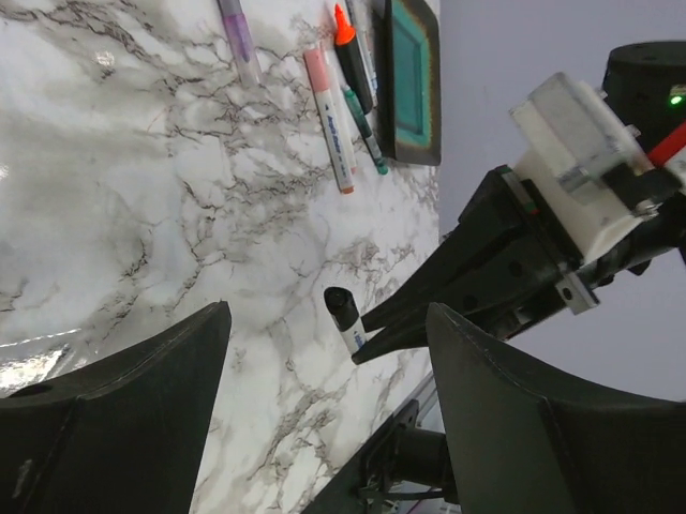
- distance from camera to point x=384, y=238: 19 inches
- greater camera distance (point x=265, y=320, point x=127, y=377): point x=265, y=320
- far object point x=215, y=136 vs point x=325, y=16: point x=325, y=16
